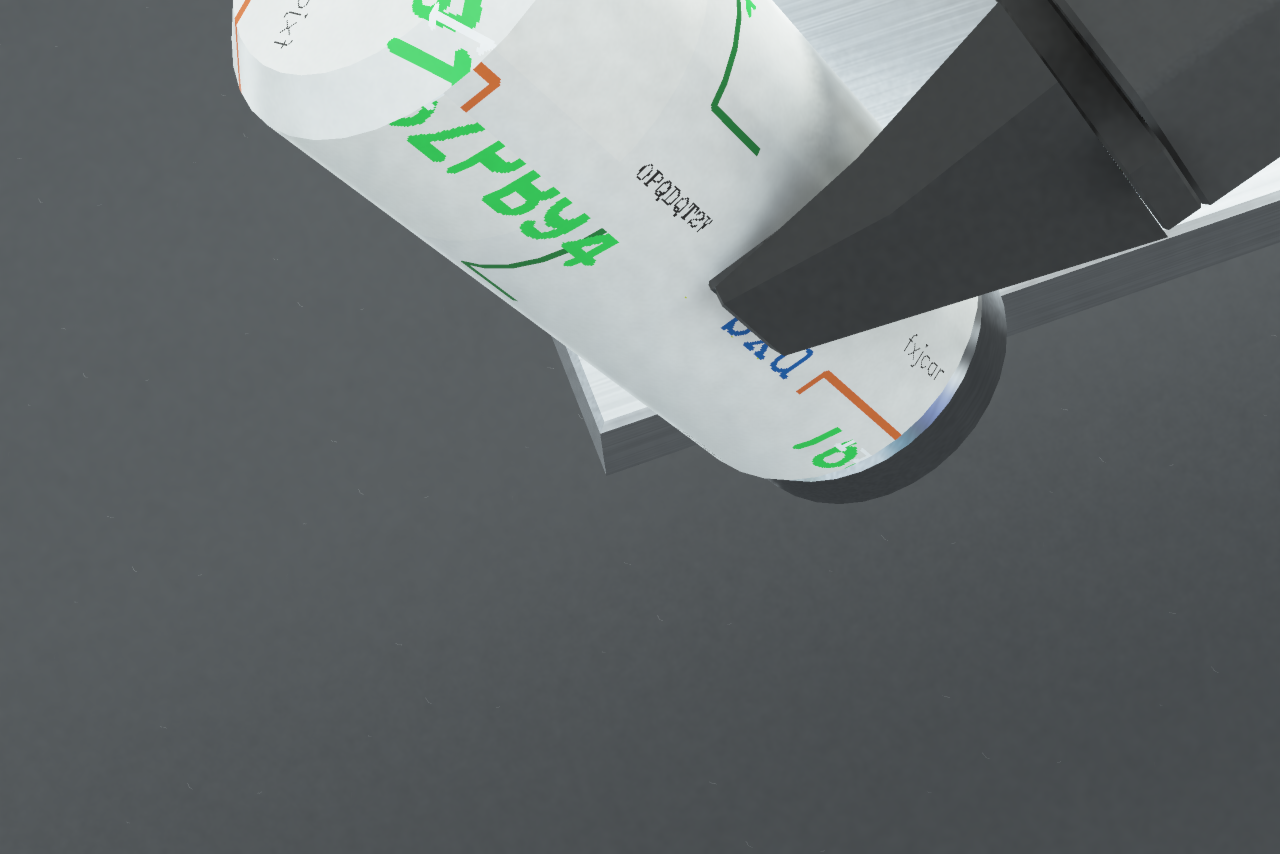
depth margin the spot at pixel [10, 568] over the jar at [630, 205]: 98.0 cm.
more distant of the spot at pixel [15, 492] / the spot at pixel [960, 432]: The spot at pixel [15, 492].
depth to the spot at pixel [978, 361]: 32.5 cm.
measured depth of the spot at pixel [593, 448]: 125.5 cm.
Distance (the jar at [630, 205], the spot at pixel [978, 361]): 9.4 cm.
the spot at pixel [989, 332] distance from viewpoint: 32.7 cm.
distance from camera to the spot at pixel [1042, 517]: 121.7 cm.
